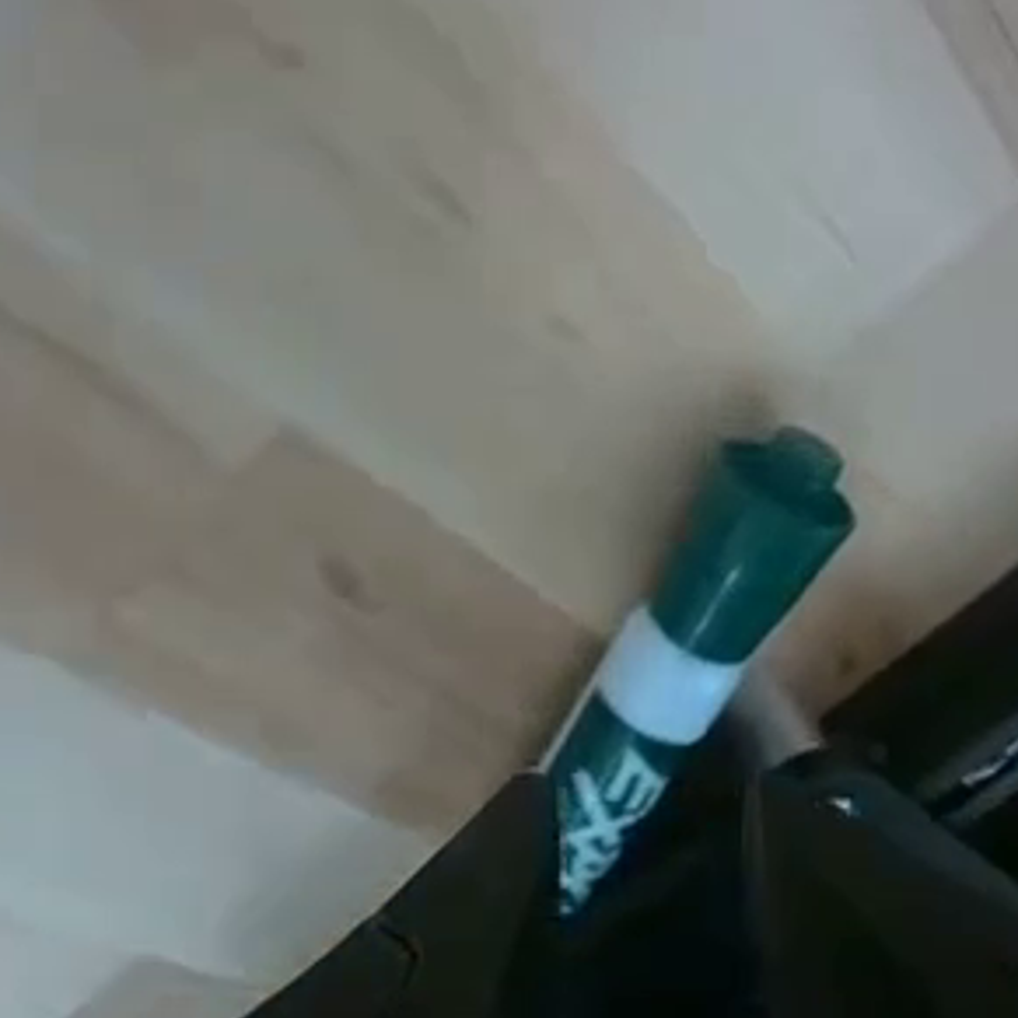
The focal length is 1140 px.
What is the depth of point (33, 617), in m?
0.131
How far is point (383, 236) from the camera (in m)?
0.114
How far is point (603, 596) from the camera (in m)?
0.153
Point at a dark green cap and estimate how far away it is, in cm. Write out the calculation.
Pixel: (767, 526)
Edge pixels: (700, 657), (811, 435)
Size in pixels = sqrt((811 - 700)**2 + (657 - 435)**2) = 248 px
Real size ~ 3.0 cm
Distance from the camera = focal length * real size / size in pixels = 1140 * 3.0 / 248 = 13.8 cm
